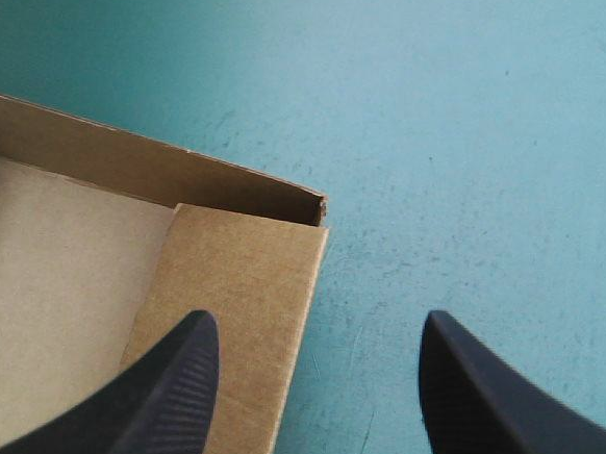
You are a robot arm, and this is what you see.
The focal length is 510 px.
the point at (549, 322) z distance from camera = 0.34 m
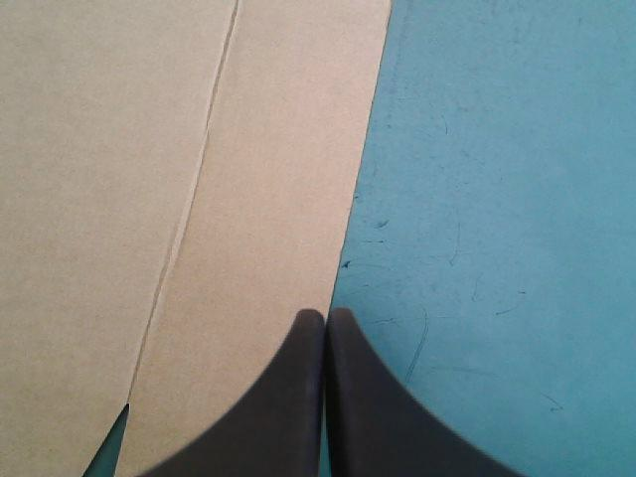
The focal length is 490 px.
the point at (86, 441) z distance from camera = 0.27 m
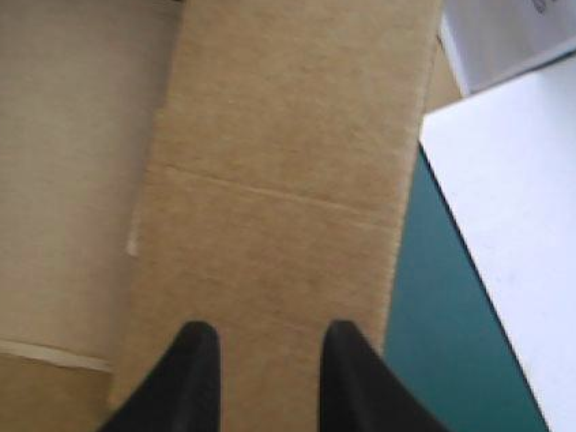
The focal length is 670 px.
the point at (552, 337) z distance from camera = 0.36 m
